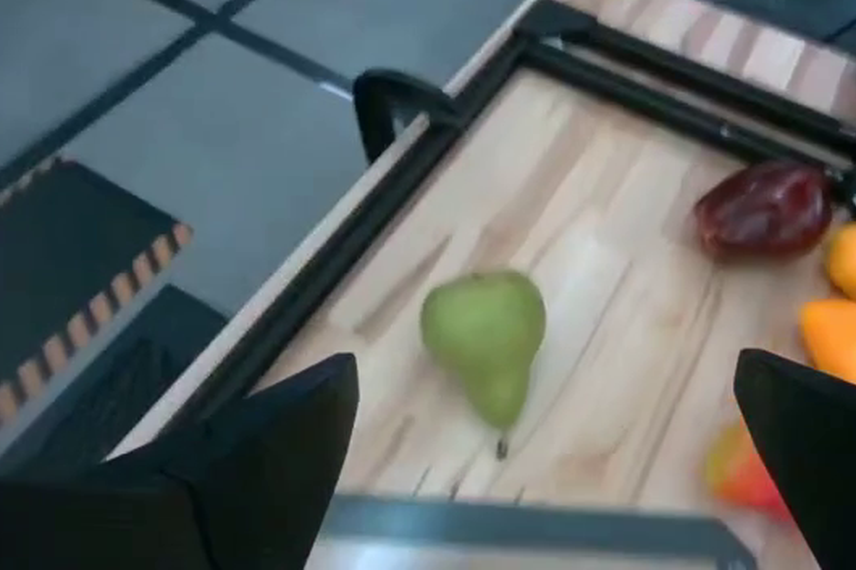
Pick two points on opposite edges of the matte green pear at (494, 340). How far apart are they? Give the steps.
Actual size ≈ 6.8 cm
Edges: (453, 373), (541, 303)
Apparent size = √((541 − 453)² + (373 − 303)²) = 112 px
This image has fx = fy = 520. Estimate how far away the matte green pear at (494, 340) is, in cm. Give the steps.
Distance from the camera = focal length × actual size / apparent size = 520 × 6.8 / 112 = 31.6 cm
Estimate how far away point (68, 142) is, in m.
1.45
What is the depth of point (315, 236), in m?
0.38
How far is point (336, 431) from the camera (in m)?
0.10
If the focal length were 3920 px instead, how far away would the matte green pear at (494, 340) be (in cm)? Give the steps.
Distance from the camera = focal length × actual size / apparent size = 3920 × 6.8 / 112 = 238.0 cm
